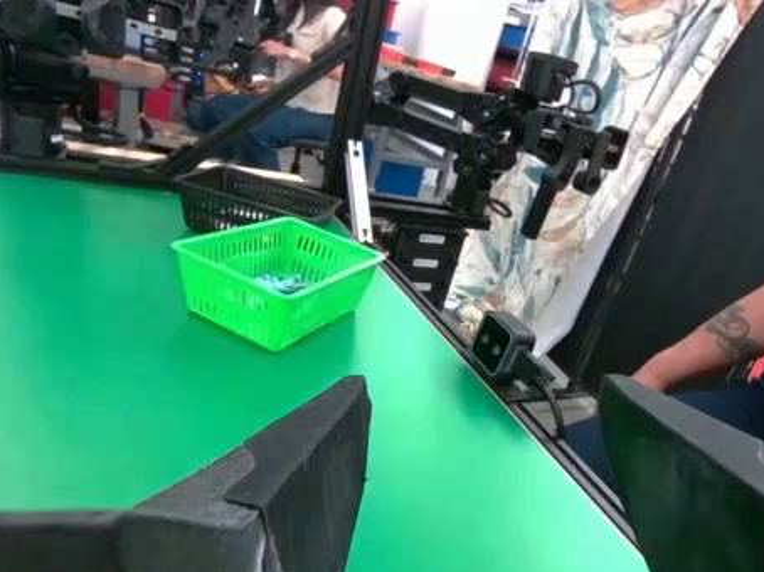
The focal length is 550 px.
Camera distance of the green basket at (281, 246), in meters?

It's roughly 0.557 m from the lens.

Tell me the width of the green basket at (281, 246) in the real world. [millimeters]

I'd put it at 175 mm.

